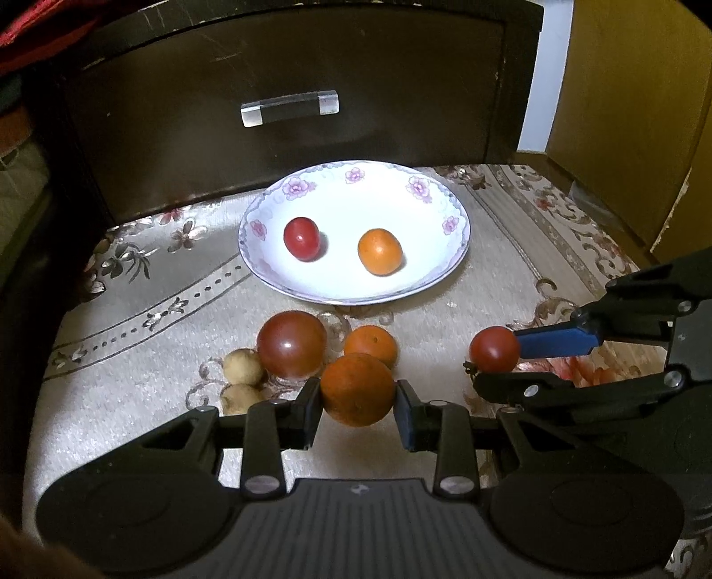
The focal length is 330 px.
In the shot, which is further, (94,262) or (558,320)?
(94,262)

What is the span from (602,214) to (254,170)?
31.53 inches

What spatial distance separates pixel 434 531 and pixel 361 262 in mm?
217

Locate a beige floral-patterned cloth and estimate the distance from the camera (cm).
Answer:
(512, 267), 25.4 cm

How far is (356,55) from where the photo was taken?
0.238m

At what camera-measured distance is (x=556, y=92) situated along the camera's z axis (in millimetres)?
642

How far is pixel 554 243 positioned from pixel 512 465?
0.272 meters

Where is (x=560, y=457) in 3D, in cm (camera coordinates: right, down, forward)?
(4.7, 3.5, 6.1)

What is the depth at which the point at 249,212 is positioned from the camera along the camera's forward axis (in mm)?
257

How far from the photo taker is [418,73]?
0.261 m

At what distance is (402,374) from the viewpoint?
20.0 centimetres

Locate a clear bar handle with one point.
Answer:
[289,108]

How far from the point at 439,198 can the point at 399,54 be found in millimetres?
150

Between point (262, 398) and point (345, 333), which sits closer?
point (262, 398)

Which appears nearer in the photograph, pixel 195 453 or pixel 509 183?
pixel 195 453

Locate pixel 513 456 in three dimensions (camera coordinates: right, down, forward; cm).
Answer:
(3.8, 3.6, 6.9)

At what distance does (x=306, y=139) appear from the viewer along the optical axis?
0.972ft

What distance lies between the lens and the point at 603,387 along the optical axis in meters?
0.090

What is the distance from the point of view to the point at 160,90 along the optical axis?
21.3cm
